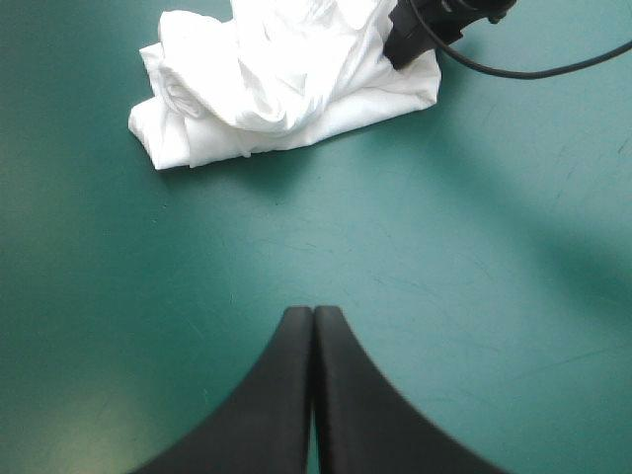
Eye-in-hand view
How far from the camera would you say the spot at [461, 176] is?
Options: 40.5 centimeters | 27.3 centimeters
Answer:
40.5 centimeters
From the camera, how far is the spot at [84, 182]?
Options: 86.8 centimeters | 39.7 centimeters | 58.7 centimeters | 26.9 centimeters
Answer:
39.7 centimeters
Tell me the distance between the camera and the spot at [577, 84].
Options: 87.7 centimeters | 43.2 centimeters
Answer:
43.2 centimeters
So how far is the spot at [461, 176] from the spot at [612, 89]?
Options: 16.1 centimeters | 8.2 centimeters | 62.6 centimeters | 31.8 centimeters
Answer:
16.1 centimeters
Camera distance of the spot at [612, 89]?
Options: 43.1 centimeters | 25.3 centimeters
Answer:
43.1 centimeters
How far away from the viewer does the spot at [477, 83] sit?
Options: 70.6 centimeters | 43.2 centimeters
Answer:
43.2 centimeters
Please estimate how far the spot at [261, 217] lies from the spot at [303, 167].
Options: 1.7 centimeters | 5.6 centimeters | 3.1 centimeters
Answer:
5.6 centimeters
